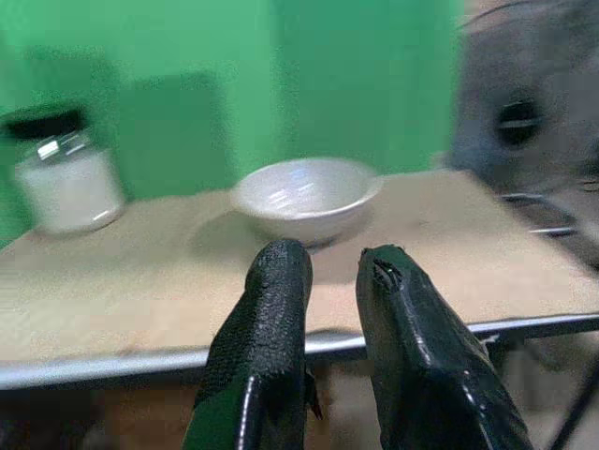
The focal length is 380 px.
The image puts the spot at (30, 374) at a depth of 31.4 centimeters.
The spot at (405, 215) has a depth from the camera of 47.6 centimeters.
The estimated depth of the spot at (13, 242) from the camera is 51.8 centimeters.
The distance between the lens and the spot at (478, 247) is 39.4 centimeters.
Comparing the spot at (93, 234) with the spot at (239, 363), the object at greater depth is the spot at (93, 234).
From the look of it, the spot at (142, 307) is 36.6 centimeters from the camera.
